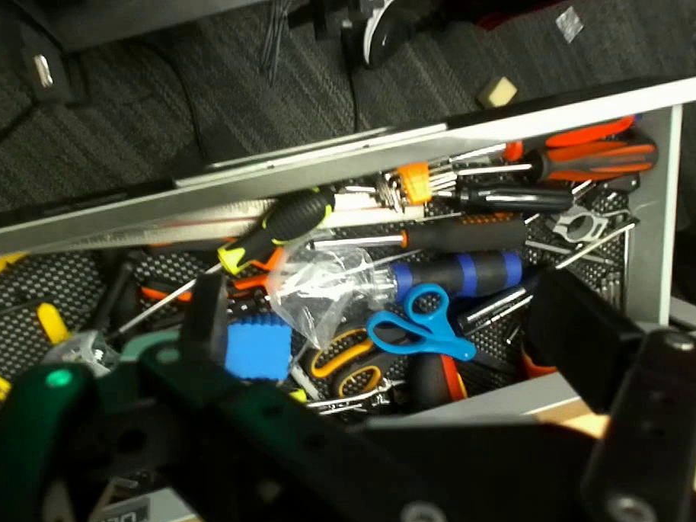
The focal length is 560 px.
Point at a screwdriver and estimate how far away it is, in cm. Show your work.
Location: (301, 210)
Endpoints: (219, 260), (332, 192)
Size in pixels = √((332 − 219)² + (260 − 192)²) = 132 px
Actual size ≈ 10.6 cm
Depth = focal length × actual size / size in pixels = 560 × 10.6 / 132 = 45.0 cm
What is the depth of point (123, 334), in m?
0.457
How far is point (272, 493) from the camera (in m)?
0.081
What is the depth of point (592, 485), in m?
0.071
